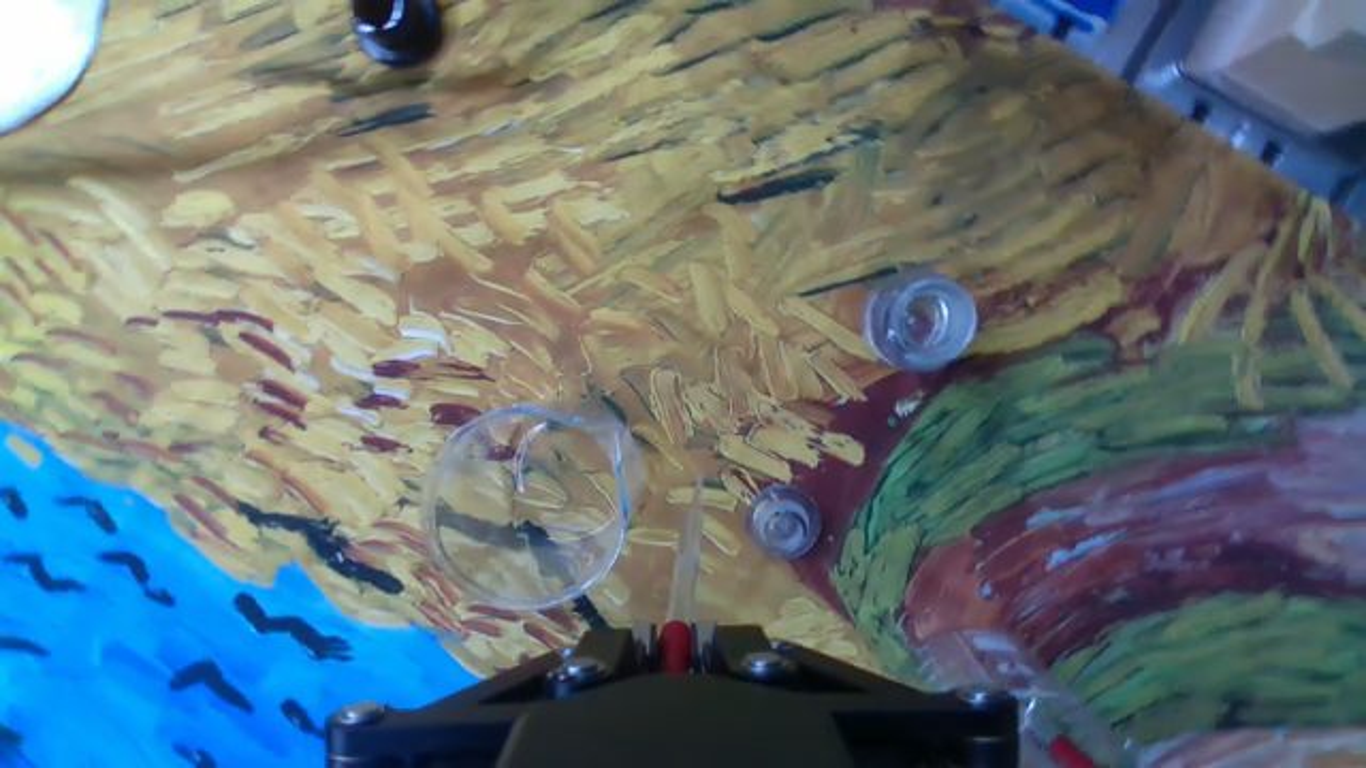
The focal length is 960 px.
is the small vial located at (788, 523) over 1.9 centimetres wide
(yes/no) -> Yes.
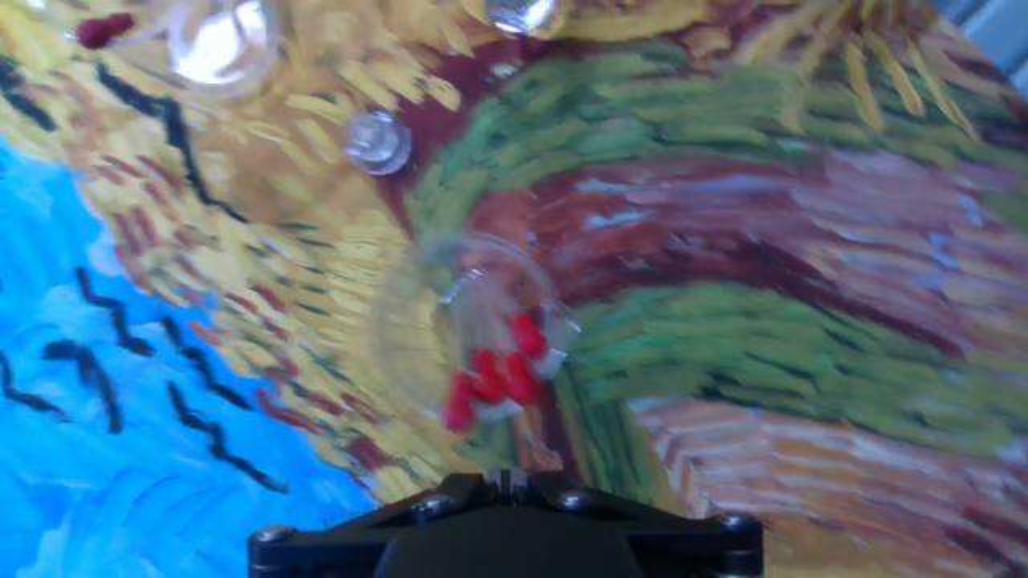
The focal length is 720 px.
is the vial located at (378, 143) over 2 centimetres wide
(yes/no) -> Yes.
